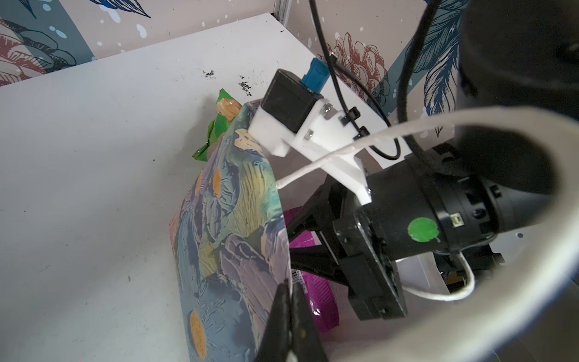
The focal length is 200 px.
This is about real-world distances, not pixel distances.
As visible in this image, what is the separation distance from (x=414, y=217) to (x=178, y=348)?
346 millimetres

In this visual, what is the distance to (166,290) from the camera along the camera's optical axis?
30.6 cm

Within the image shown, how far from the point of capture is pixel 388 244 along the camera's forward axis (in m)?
0.126

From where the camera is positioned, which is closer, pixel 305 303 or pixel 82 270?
pixel 305 303

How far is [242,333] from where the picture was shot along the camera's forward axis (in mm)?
121

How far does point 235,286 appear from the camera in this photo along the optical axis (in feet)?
0.414

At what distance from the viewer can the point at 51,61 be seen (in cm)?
40.6

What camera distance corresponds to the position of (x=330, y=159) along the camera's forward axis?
0.132 m

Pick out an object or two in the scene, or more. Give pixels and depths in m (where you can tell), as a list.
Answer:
- white cord handle (344, 150)
- large green chip bag (216, 131): 0.365 m

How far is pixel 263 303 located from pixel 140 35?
0.638 metres

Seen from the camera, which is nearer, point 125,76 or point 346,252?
point 346,252

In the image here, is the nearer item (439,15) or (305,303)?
(305,303)

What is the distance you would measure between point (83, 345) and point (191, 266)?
0.234 metres

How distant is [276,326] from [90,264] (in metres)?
0.373

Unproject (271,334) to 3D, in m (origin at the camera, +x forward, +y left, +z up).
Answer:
(0.066, 0.005, -0.048)

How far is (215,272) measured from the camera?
145 millimetres

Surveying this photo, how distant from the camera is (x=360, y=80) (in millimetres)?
664

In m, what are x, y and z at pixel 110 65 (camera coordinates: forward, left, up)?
(0.447, 0.392, 0.231)
